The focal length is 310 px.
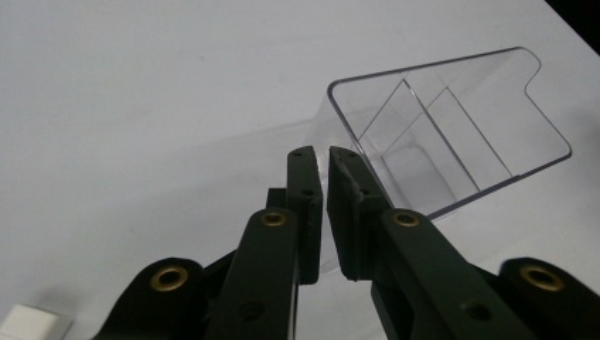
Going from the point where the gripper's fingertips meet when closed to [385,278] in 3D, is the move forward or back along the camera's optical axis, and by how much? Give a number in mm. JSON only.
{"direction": "back", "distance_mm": 38}

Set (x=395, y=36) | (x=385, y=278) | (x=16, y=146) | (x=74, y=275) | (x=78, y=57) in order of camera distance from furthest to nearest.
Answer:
(x=395, y=36) → (x=78, y=57) → (x=16, y=146) → (x=74, y=275) → (x=385, y=278)

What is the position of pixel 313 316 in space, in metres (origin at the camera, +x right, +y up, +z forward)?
(0.008, -0.083, 0.175)

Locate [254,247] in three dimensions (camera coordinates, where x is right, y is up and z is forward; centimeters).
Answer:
(-1.0, -1.6, 6.5)

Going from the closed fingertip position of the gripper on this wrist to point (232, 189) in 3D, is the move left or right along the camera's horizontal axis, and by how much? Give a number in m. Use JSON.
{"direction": "left", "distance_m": 0.053}

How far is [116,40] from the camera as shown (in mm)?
224

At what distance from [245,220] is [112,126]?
104mm

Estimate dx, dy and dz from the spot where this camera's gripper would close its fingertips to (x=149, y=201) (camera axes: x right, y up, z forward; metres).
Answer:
(-0.099, -0.017, 0.069)

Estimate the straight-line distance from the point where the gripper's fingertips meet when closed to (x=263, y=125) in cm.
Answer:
12.1

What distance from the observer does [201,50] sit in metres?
0.238

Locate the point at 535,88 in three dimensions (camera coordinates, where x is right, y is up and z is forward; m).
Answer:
(0.253, 0.088, 0.327)

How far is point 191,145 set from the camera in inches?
7.97

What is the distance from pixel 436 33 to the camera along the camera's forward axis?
0.324 meters

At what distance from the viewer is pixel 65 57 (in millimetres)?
208

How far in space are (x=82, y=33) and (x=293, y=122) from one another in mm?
165

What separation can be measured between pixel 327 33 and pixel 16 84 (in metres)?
0.234

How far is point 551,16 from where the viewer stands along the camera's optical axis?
40.9 cm

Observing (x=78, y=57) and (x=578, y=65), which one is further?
(x=578, y=65)

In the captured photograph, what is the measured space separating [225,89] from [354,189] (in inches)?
6.72

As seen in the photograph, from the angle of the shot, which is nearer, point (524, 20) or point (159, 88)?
point (159, 88)

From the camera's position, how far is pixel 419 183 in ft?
0.763

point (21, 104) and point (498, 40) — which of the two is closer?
point (21, 104)

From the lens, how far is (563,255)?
238mm

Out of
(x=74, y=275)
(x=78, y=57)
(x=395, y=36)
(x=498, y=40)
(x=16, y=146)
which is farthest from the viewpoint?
(x=498, y=40)

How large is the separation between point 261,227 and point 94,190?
0.151 m

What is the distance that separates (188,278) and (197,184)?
139 millimetres

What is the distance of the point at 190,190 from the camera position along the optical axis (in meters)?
0.189
